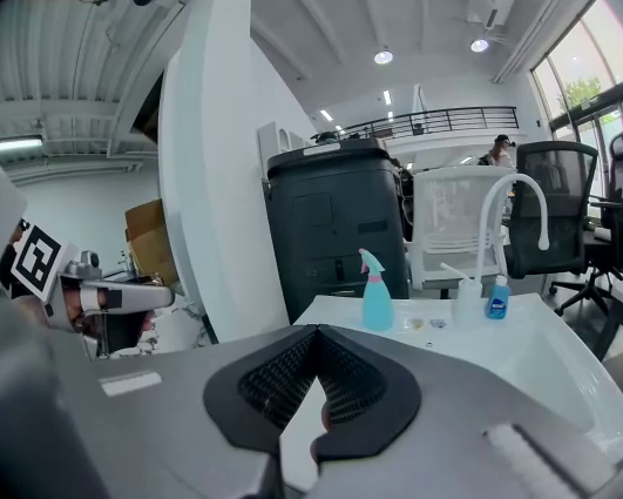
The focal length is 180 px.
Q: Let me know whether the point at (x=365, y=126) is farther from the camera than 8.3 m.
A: No
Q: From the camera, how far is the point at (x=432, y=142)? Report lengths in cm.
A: 402
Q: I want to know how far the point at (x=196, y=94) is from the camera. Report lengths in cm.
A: 39
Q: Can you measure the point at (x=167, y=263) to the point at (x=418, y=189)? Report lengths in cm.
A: 181
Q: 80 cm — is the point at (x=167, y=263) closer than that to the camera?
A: No
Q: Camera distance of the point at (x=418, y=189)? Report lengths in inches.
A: 24
